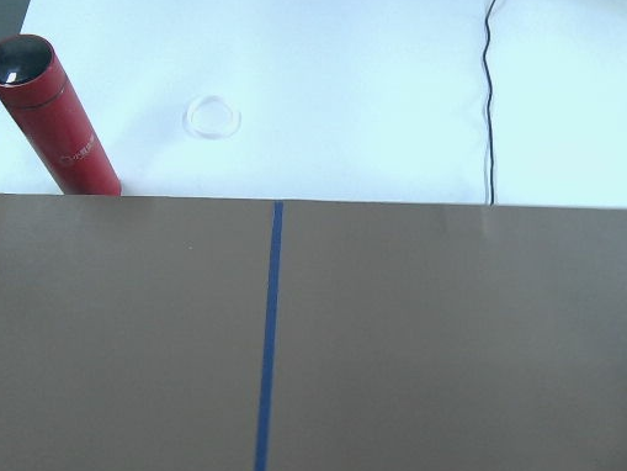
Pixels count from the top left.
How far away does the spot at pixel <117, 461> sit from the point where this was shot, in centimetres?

46.1 centimetres from the camera.

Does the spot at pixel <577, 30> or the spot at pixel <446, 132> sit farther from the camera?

The spot at pixel <577, 30> lies farther out.

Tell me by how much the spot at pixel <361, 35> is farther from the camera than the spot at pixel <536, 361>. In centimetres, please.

About 19.6 centimetres further away.

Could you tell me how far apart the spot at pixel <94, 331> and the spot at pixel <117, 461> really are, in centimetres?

Around 11.8 centimetres, point to point.

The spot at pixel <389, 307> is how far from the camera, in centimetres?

Roughly 55.7 centimetres from the viewpoint.

